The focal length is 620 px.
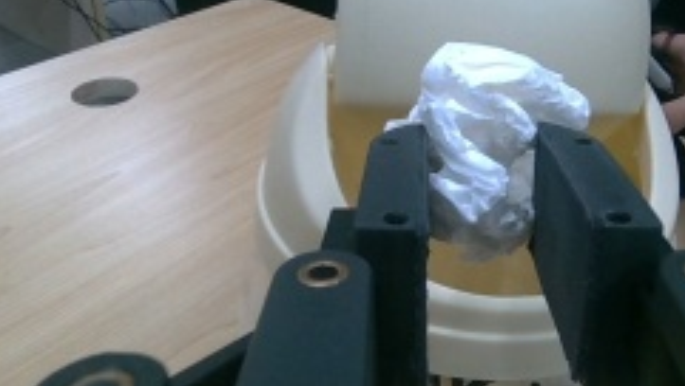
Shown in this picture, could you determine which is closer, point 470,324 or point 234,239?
point 470,324

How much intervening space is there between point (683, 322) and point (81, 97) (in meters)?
0.52

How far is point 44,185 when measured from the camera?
1.380 feet

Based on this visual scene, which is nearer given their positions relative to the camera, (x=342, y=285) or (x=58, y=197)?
(x=342, y=285)

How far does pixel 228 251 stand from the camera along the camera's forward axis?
37.4 cm

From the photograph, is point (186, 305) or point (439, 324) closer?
point (439, 324)

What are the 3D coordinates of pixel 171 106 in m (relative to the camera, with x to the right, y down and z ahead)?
(-0.134, -0.070, 0.507)

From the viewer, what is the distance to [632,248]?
0.07m

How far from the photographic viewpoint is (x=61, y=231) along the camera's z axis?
38.6cm

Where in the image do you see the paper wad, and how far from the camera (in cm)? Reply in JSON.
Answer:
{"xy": [484, 143], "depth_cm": 10.8}

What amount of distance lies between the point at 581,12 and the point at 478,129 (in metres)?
0.07

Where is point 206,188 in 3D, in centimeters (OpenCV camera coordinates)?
(-8.8, -0.4, 42.2)

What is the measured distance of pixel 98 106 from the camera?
505 millimetres

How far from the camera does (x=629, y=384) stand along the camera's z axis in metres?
0.08

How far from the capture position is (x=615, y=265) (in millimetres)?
74

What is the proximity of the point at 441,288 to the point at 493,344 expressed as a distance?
1.8 cm

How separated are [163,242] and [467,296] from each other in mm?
266

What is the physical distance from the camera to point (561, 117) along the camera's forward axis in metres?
0.11
